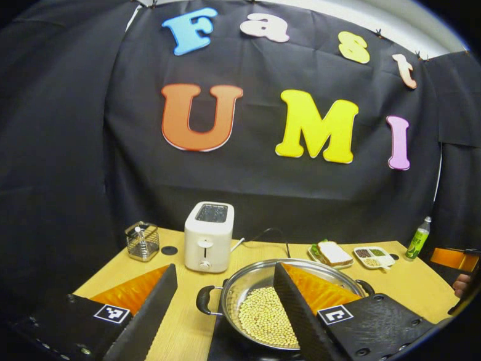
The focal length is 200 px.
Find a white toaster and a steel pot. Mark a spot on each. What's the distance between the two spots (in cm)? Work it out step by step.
White toaster: pixel (210, 219), depth ≈ 52.6 cm
Steel pot: pixel (254, 278), depth ≈ 35.9 cm
Offset in the image plane ≈ 15.0 cm
Depth offset = 52.6 − 35.9 = 16.7 cm
Distance = √(offset in the image plane² + depth offset²) = √(15.0² + 16.7²) = 22.4 cm
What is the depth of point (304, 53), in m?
0.643
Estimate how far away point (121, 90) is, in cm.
64.5
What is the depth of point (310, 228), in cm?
77.8
